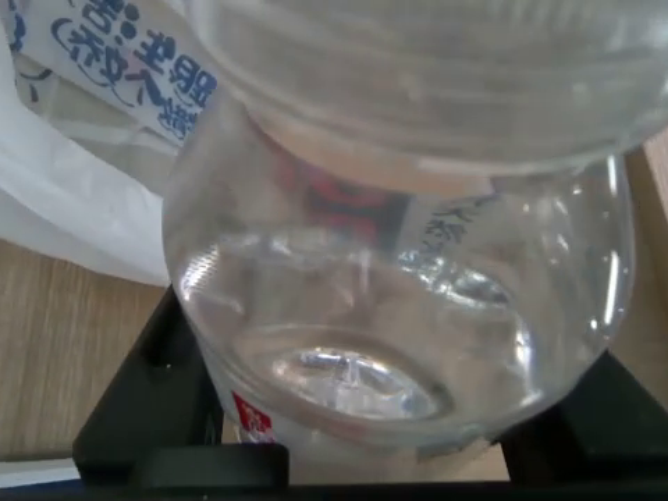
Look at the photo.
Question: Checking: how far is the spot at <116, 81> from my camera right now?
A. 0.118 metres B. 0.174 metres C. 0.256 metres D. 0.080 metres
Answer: C

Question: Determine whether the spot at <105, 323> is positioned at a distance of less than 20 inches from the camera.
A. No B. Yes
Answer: B

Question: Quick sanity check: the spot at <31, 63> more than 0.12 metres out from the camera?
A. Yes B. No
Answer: A

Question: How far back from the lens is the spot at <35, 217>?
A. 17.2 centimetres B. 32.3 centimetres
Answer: A

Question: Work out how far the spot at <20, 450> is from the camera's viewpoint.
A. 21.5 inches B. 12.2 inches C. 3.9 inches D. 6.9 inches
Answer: D

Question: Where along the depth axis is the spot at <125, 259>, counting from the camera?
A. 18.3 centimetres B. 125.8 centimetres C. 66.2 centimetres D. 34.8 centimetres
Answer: A

